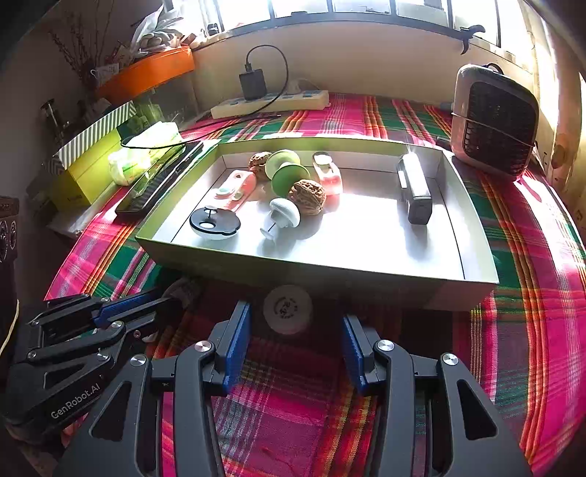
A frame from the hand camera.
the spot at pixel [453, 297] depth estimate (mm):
100
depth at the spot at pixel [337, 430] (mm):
86
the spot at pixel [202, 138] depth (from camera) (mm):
359
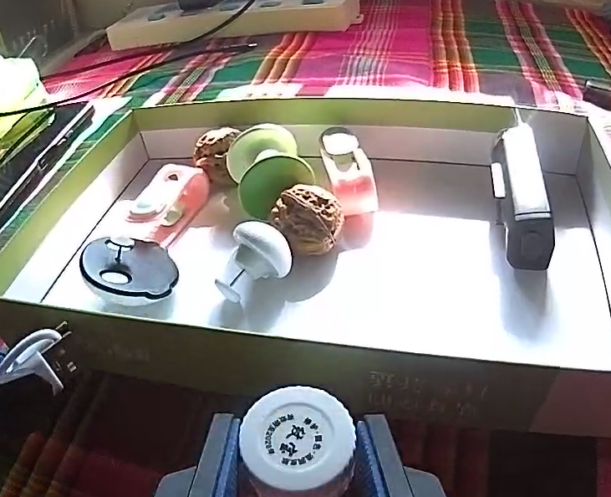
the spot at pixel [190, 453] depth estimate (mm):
155
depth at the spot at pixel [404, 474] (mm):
93
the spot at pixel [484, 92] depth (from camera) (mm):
315
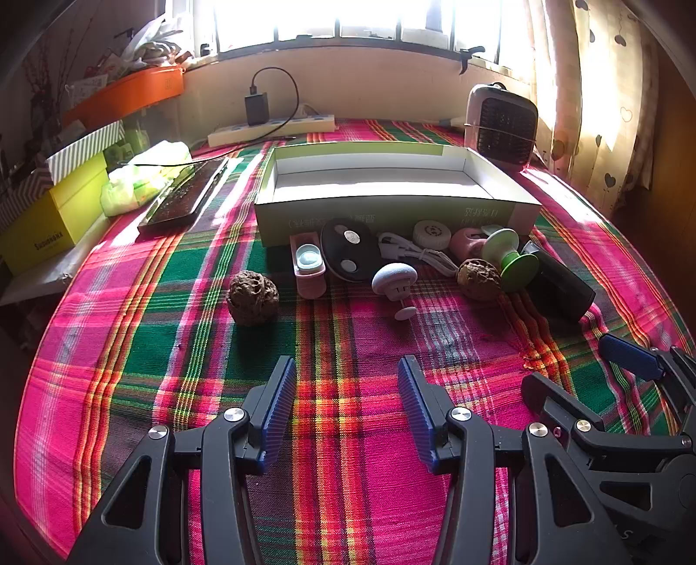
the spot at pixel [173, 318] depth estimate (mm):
148
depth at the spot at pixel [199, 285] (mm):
168
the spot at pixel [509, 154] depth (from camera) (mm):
319
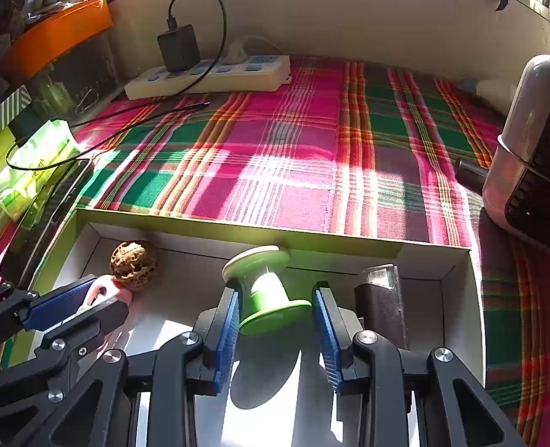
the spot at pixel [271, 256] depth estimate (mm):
118
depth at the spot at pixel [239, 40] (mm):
289
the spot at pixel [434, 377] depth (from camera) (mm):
57
